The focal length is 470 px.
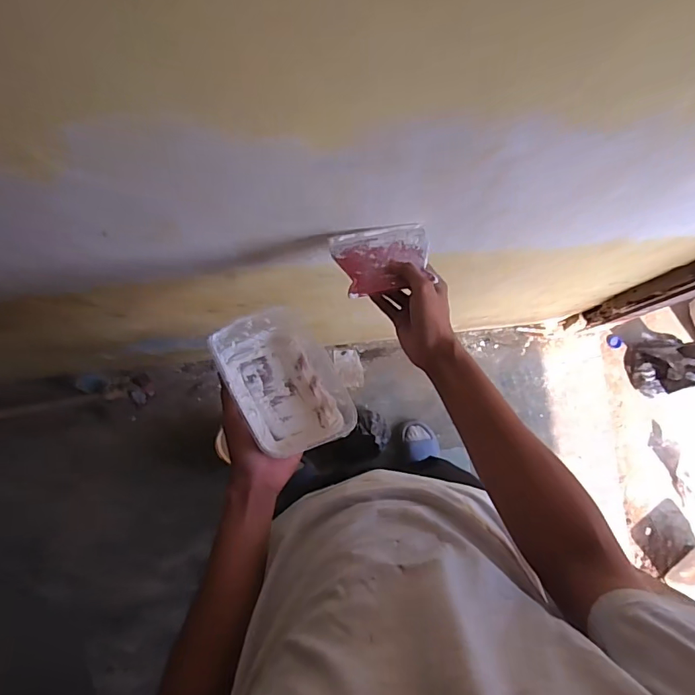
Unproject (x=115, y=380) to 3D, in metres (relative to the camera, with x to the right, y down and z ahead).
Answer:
(-0.701, 0.108, 1.437)

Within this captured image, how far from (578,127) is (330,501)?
446 mm

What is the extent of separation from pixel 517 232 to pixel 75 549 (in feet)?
4.869

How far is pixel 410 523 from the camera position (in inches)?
16.66

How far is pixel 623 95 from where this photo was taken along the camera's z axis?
41.8cm

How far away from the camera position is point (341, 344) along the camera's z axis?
4.865 ft

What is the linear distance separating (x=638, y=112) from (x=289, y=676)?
1.766ft

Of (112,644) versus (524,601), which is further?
(112,644)

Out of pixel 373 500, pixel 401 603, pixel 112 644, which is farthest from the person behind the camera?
pixel 112 644

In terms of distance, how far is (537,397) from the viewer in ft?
4.788

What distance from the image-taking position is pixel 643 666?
25.3 centimetres

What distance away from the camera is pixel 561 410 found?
144.9cm

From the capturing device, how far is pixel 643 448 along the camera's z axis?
4.824 feet

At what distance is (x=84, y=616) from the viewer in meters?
1.314

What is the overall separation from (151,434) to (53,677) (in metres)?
0.719

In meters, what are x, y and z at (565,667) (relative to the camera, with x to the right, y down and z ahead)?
(0.125, 0.184, 0.246)

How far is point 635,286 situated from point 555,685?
3.495 ft

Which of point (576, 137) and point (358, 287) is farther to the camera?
point (358, 287)

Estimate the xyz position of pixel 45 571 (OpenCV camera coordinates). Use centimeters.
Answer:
(-88.8, 66.4, 134.9)

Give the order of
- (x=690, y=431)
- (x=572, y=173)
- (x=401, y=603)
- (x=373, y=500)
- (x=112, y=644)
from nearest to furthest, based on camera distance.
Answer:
1. (x=401, y=603)
2. (x=373, y=500)
3. (x=572, y=173)
4. (x=112, y=644)
5. (x=690, y=431)

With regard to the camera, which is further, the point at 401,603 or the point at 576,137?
the point at 576,137

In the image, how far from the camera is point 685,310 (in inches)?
59.45

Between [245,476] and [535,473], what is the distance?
0.304 meters
